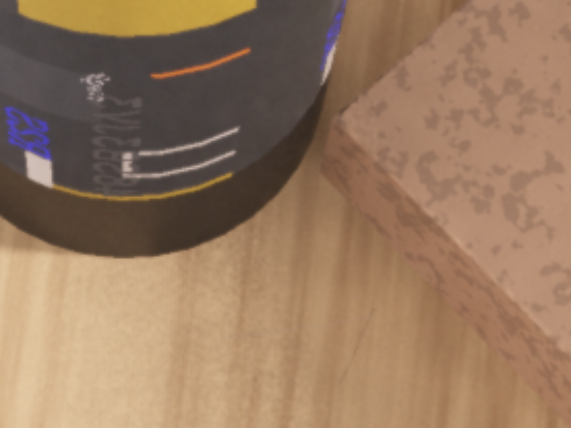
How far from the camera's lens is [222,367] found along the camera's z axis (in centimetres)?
52.2

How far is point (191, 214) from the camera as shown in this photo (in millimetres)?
506

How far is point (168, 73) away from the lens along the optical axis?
0.43 metres

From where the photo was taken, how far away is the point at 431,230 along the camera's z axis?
0.50m

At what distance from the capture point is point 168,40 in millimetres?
412
